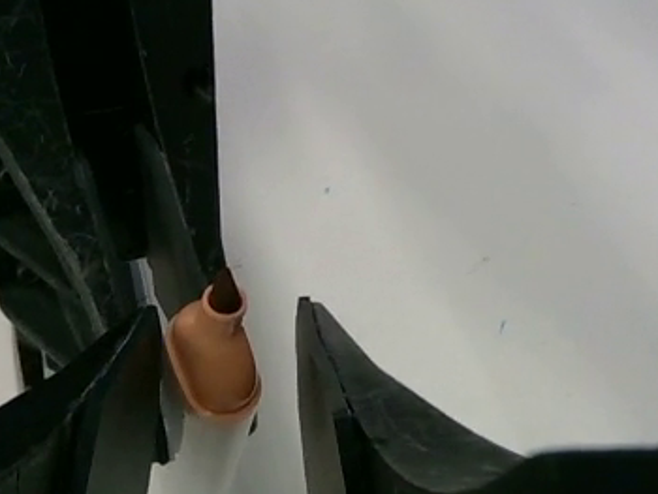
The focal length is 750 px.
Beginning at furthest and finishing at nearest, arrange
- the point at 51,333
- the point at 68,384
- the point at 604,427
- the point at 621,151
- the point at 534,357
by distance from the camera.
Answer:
the point at 621,151 → the point at 534,357 → the point at 604,427 → the point at 51,333 → the point at 68,384

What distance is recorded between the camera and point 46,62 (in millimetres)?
158

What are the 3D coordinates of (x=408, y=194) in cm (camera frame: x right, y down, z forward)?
(4.3, -2.9, 41.2)

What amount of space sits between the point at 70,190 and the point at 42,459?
0.312ft

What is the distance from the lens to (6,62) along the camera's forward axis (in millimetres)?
154

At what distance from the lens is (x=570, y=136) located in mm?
386

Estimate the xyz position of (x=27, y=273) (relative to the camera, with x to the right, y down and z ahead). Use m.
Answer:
(-0.082, 0.007, 0.194)

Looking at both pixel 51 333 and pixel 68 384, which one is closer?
pixel 68 384

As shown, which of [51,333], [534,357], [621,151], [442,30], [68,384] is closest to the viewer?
[68,384]

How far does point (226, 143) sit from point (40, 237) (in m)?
0.321

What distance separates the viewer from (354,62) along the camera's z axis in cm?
47.4

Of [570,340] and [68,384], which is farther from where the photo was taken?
[570,340]

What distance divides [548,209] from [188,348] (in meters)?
0.279

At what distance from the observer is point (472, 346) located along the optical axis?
358 millimetres

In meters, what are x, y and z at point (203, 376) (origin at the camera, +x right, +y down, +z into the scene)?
(-0.022, 0.023, 0.131)

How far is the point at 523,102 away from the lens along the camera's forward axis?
16.00 inches

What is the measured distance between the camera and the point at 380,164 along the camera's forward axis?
0.429m

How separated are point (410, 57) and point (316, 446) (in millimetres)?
393

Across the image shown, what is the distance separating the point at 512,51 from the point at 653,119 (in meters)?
0.090

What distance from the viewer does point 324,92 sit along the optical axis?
0.473 m

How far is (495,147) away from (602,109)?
55mm

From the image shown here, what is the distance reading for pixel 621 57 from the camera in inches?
15.47
